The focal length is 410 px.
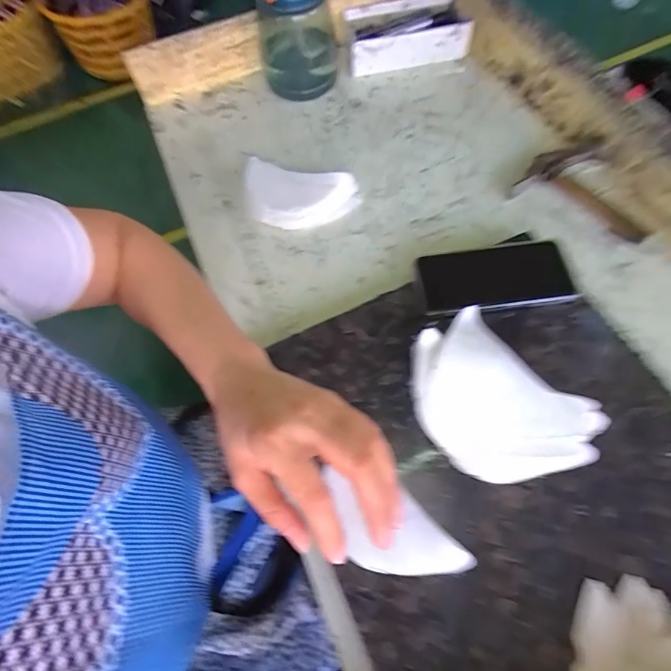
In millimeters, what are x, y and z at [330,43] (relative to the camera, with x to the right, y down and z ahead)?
(-7, -450, 636)

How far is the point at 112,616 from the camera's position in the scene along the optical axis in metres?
0.228

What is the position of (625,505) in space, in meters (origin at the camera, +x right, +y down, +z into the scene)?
(0.246, 0.144, 0.349)

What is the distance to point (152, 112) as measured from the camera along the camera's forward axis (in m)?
0.637

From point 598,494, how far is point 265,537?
1.018ft

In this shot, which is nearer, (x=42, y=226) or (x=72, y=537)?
(x=72, y=537)

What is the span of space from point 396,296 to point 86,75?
2.180 meters

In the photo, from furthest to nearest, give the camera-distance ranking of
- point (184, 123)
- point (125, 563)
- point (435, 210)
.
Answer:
1. point (184, 123)
2. point (435, 210)
3. point (125, 563)

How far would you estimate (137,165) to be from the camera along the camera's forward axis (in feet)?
6.539

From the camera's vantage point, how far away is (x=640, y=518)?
0.344 meters

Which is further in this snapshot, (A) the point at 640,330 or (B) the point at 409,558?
(A) the point at 640,330

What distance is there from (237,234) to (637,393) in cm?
47.7

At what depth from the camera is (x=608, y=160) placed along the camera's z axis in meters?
0.541

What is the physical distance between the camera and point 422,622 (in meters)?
0.321

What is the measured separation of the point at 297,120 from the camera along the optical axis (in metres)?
0.633

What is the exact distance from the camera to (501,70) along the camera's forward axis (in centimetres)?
64.7

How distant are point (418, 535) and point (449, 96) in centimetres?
60.7

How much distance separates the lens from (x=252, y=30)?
618mm

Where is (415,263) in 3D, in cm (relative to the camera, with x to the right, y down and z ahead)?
(9.1, -8.1, 46.6)

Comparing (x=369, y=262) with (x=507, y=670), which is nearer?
(x=507, y=670)

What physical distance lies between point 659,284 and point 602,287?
0.058 m

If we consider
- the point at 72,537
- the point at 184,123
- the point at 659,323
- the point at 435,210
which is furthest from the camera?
the point at 184,123

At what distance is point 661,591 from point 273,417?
329 millimetres
